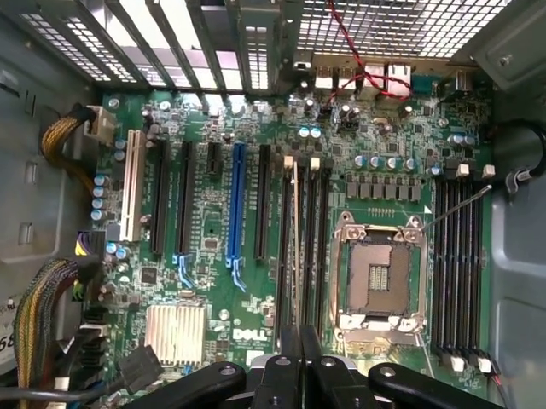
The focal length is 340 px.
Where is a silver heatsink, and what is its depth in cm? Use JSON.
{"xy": [174, 333], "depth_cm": 25.7}
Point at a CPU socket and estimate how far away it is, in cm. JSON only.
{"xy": [379, 273], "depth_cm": 26.7}
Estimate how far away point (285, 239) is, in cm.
26.7
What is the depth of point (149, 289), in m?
0.266
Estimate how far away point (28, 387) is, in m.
0.183
